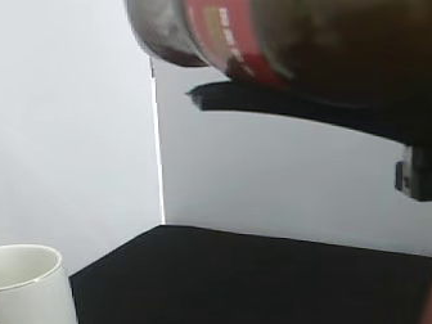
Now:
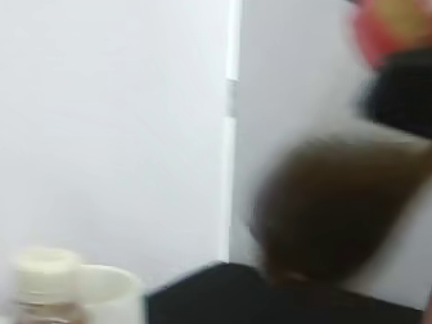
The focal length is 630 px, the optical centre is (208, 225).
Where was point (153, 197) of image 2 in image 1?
[77, 167]
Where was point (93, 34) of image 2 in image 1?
out of view
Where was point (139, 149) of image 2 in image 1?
[55, 119]
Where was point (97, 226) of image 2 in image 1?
[17, 204]
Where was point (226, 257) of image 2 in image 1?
[164, 221]
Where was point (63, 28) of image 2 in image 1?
out of view
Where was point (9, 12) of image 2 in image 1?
out of view
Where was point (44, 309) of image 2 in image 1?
out of view
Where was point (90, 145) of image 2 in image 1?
out of view
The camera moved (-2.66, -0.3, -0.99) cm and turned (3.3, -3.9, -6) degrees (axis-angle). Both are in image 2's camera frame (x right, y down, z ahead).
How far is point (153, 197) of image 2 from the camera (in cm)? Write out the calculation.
In image 1: (77, 167)
Lens distortion: small
With the camera's turn undone = (77, 167) rotated by (-3.3, 3.9, 6) degrees = (126, 193)
Shift in x = 126 − 153 = -27 px
Pixels from centre = 126 − 208 = -82 px
Depth = (focal length × move right − pixels from centre × move ahead) / shift = (630 × (-2.66) − (-82) × (-0.99)) / (-27) = (-1675.8 − 81.18) / (-27) = -1756.98 / (-27) = 65.1 cm
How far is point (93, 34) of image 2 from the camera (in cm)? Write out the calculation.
In image 1: out of view, so can't triangulate
Estimated depth ≈ 54.6 cm
